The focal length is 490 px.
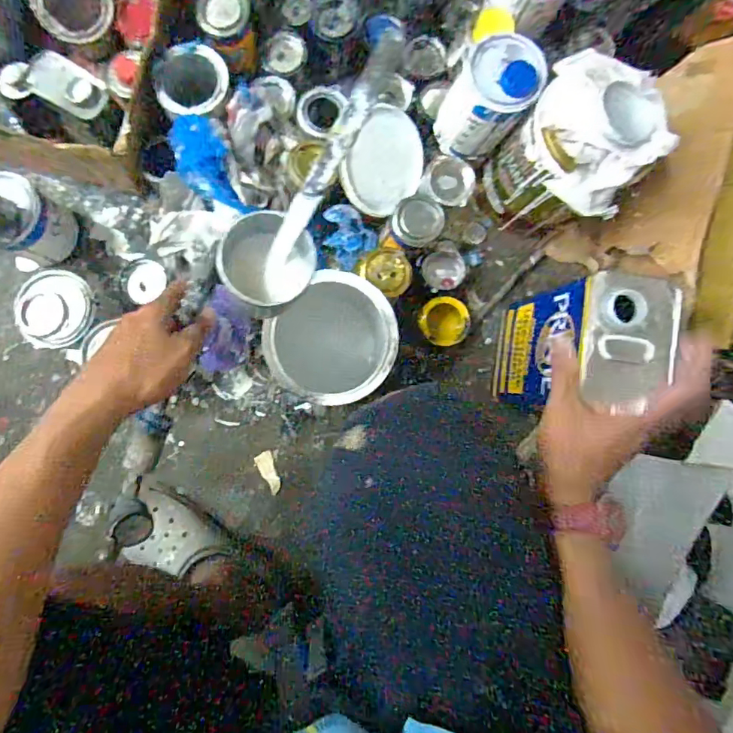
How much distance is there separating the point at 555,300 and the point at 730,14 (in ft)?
1.43

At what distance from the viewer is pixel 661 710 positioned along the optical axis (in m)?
0.37

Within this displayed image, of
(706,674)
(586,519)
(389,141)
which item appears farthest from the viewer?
(706,674)

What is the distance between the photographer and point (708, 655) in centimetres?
77.8

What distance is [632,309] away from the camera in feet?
1.92

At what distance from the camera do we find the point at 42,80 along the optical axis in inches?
21.81

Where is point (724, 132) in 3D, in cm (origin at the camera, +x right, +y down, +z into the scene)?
(43.5, -29.3, 65.0)

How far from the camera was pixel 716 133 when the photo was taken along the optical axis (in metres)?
0.66

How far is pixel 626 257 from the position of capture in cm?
76.7

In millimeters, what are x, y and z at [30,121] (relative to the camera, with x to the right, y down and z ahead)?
(-496, -362, 642)

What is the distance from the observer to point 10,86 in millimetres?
607

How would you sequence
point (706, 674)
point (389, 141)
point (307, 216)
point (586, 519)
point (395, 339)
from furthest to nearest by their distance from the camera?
point (706, 674)
point (389, 141)
point (395, 339)
point (586, 519)
point (307, 216)

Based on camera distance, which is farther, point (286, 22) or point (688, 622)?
point (688, 622)

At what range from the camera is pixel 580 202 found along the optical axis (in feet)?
2.07

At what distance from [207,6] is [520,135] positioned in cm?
47.1

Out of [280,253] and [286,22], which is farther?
[286,22]

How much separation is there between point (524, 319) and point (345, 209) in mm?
312

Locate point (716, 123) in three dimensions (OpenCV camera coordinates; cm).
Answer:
(43.5, -31.1, 66.3)

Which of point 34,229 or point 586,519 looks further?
point 34,229

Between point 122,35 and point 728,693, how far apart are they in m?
1.26

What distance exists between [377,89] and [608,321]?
479mm

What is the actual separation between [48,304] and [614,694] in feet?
2.35

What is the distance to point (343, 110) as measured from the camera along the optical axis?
0.66m
